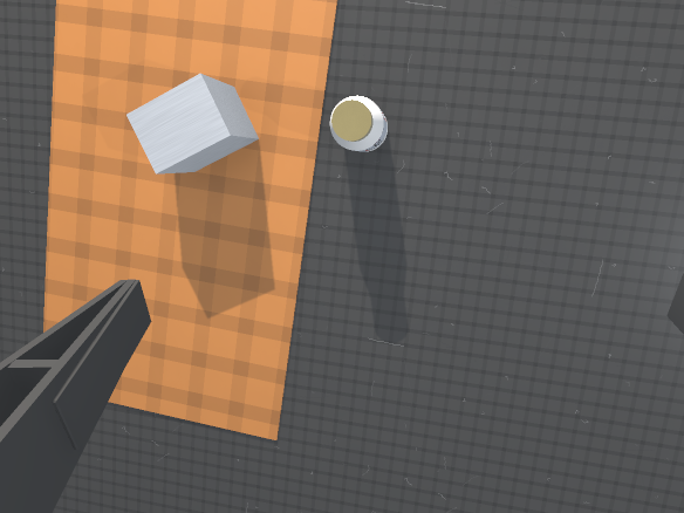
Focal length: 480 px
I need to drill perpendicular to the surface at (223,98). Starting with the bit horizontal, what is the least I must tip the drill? 0 degrees
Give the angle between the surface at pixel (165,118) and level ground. 0 degrees
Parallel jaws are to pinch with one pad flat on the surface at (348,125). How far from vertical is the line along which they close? 0 degrees
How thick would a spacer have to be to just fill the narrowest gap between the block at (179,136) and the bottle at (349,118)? 8.0 cm
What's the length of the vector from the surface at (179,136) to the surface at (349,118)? 14.5 cm
